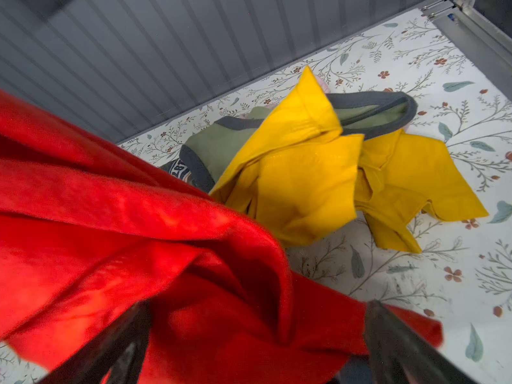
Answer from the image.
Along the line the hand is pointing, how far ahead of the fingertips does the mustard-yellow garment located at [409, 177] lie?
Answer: 16.4 centimetres
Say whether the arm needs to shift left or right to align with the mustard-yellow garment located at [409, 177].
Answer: Right
